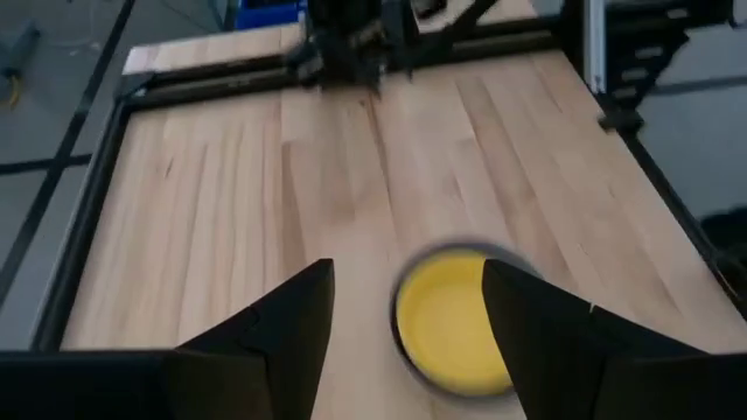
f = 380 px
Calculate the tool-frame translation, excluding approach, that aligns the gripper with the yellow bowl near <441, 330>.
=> right: 2.0 inches, down: 6.7 inches
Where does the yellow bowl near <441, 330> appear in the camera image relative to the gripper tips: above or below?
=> below
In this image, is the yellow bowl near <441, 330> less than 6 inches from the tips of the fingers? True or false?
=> false
